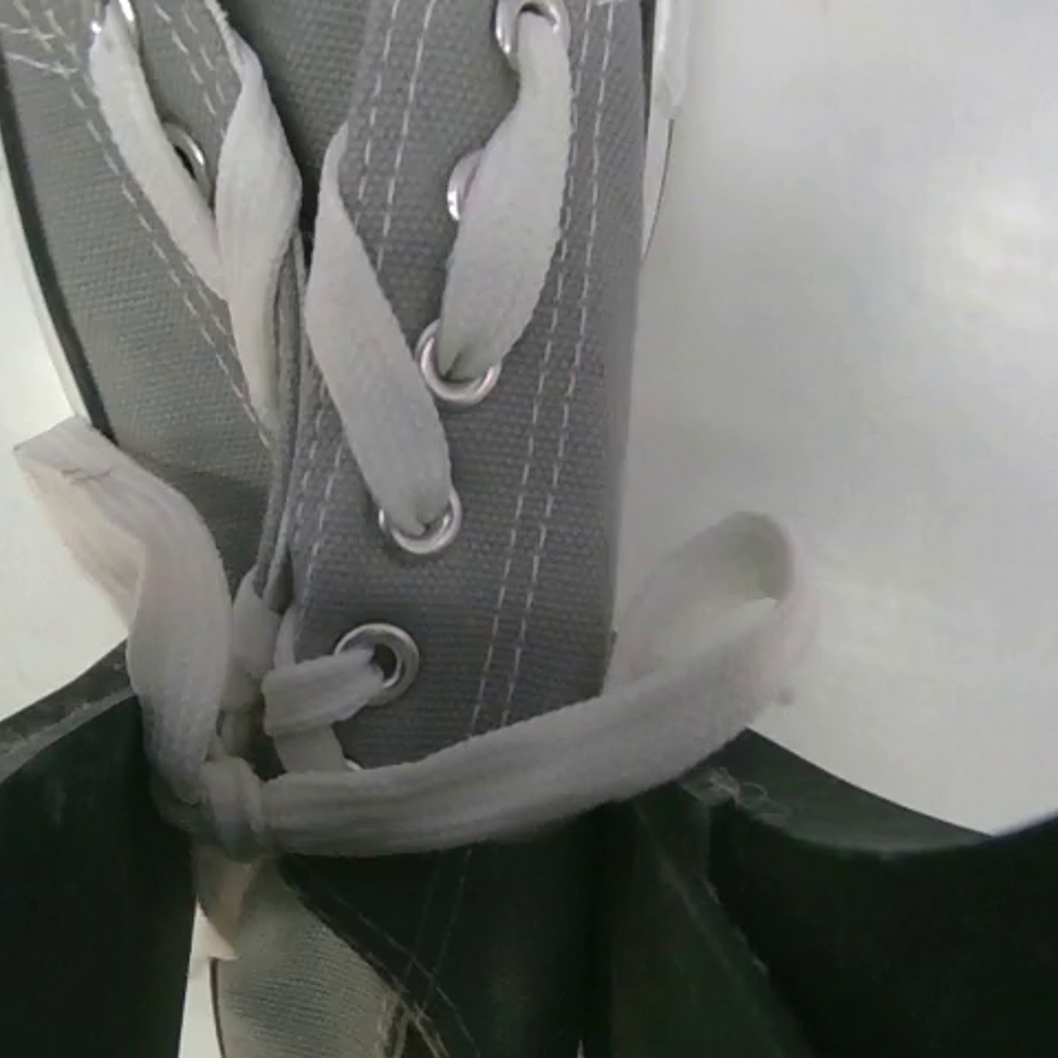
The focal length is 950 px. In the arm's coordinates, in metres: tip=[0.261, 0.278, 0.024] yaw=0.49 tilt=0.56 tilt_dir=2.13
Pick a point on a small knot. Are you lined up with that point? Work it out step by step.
Small knot: pixel (232, 783)
Spot straight below the gripper: (386, 641)
Offset right in the image ≈ -0.013 m
Offset up in the image ≈ 0.008 m, after correcting for the viewing angle (in raw pixels, the point is below the landing spot)
Image right, in the arm's axes = (cos(yaw), sin(yaw)) = (cos(0.49), sin(0.49)) = (0.882, 0.471)
Image up, in the arm's axes = (-sin(yaw), cos(yaw)) = (-0.471, 0.882)
Move = offset right × image right + offset up × image up = -0.013 × (0.882, 0.471) + 0.008 × (-0.471, 0.882) = (-0.015, 0.001) m
Goal = tip + move = (0.261, 0.278) + (-0.015, 0.001) = (0.246, 0.279) m
Length of the move = √((-0.015)² + 0.001²) = 0.015 m
Lined up (within 0.02 m)? 0.015 < 0.02, so yes
